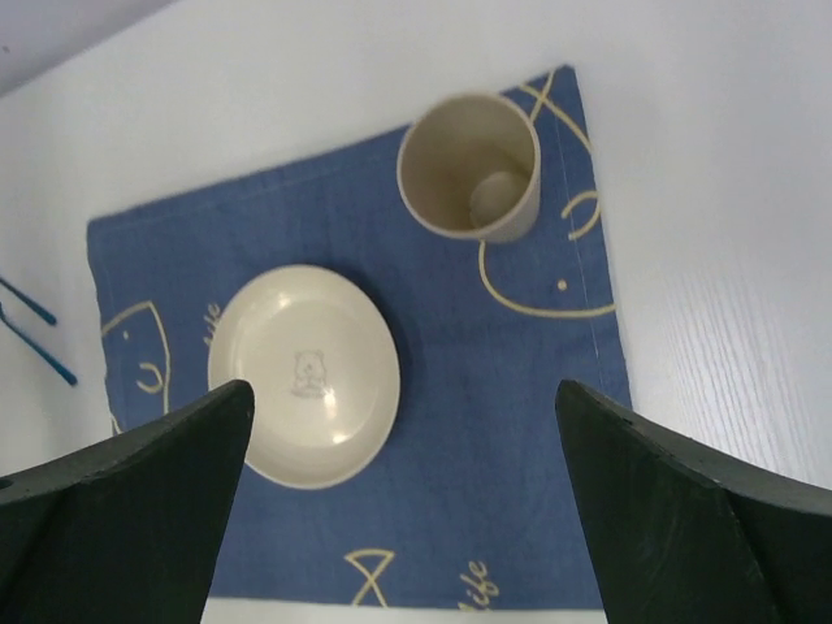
The plate @ (302,334) is the target. Which way does the cup have to move in the image to reach it, right or left?

left

Hey, in this wrist-cam shot, is the cup down or up from the plate @ (302,334)?

up

Does pushing the gripper 9 centimetres ahead make its fingertips overshoot the plate @ (302,334)? Reply YES or NO.

NO

